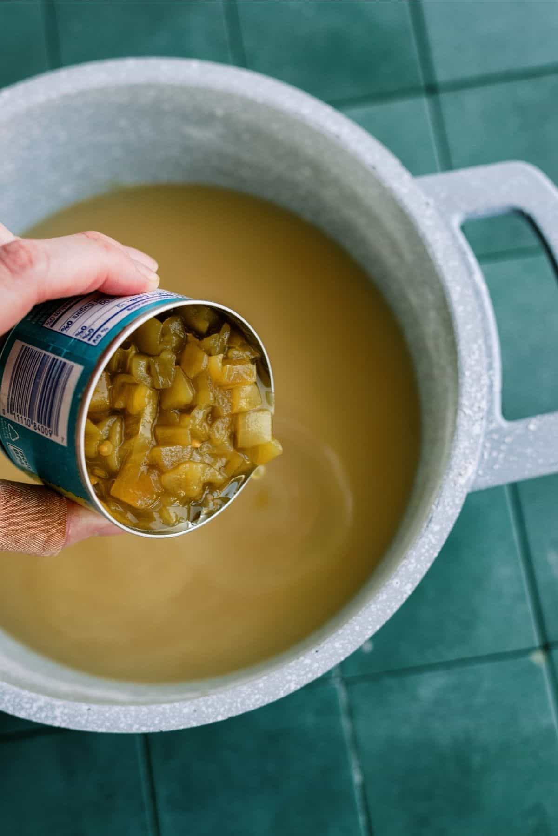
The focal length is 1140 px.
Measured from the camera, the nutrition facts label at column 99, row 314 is thirty-three centimetres away.
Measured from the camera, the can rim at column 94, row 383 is thirty-one centimetres away.
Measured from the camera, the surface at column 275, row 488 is forty-three centimetres away.
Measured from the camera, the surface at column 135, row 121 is forty-one centimetres away.
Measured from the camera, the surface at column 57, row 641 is forty-two centimetres away.
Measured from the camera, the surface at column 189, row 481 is thirty-four centimetres away.
